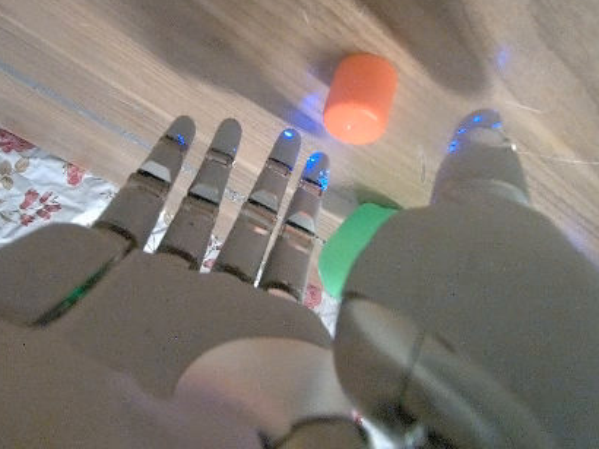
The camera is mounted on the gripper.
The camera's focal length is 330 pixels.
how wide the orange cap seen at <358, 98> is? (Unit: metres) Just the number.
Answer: 0.026
